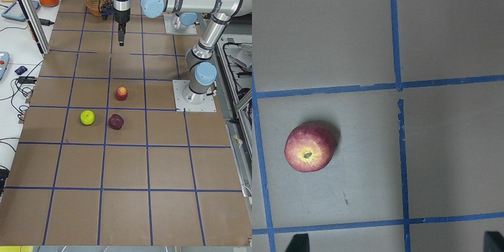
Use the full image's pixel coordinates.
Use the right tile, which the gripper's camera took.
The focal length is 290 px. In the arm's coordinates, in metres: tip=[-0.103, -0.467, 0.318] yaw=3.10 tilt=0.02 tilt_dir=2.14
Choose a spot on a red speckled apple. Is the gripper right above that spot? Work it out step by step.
Red speckled apple: at (310, 147)
Spot straight below the gripper: (379, 145)
Offset right in the picture ≈ -0.100 m
Offset up in the picture ≈ 0.010 m
Picture right, in the arm's axes = (cos(yaw), sin(yaw)) = (cos(3.10), sin(3.10)) = (-0.999, 0.042)
Picture up, in the arm's axes = (-sin(yaw), cos(yaw)) = (-0.042, -0.999)
Move = offset right × picture right + offset up × picture up = -0.100 × (-0.999, 0.042) + 0.010 × (-0.042, -0.999) = (0.099, -0.014) m
Goal = tip + move = (-0.103, -0.467) + (0.099, -0.014) = (-0.004, -0.481) m
Distance to move = √(0.099² + (-0.014)²) = 0.100 m
Lined up (within 0.02 m)? 0.100 ≥ 0.02, so no
